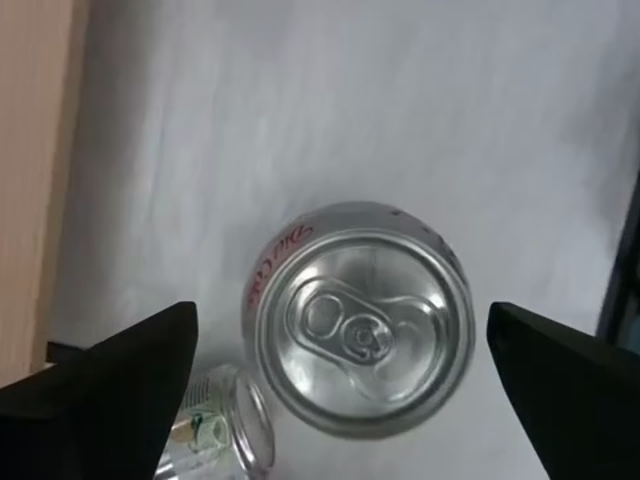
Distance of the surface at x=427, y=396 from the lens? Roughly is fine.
Approx. 0.11 meters
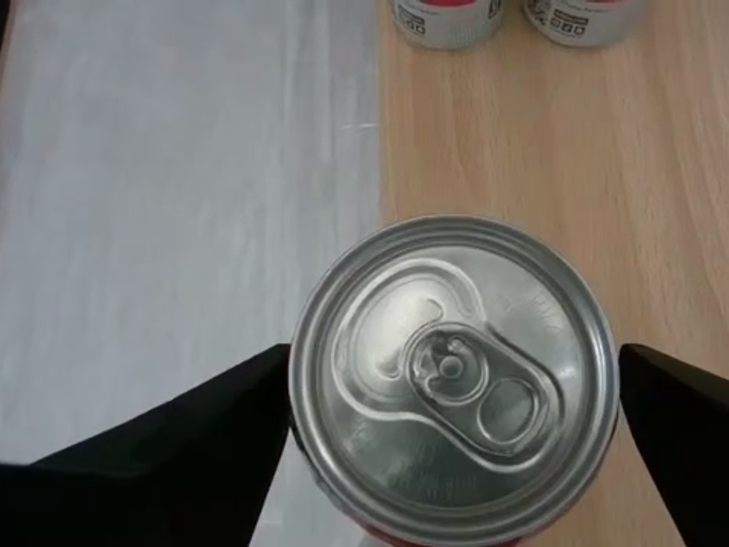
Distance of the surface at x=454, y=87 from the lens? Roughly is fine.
Approx. 0.23 meters
